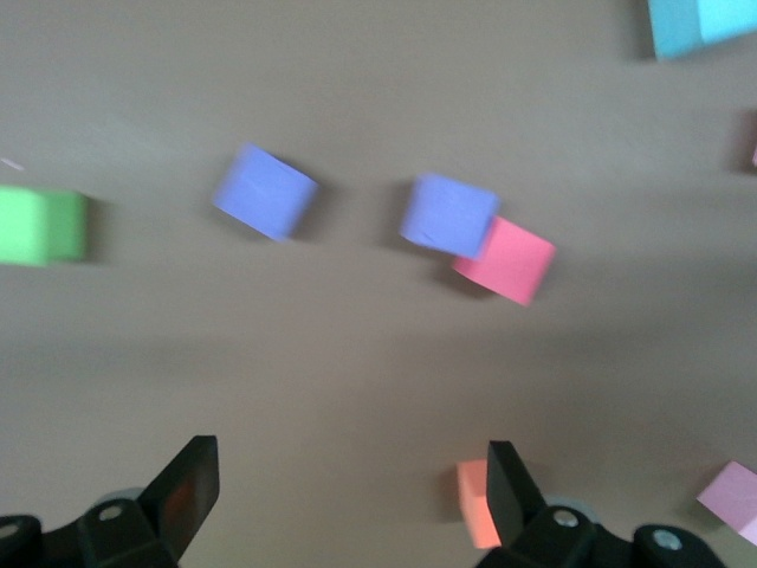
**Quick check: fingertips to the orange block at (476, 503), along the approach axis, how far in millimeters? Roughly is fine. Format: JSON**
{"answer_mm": 276}

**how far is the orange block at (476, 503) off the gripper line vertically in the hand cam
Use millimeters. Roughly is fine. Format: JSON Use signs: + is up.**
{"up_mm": -176}

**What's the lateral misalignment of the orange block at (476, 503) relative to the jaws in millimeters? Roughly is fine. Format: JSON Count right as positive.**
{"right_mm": 103}

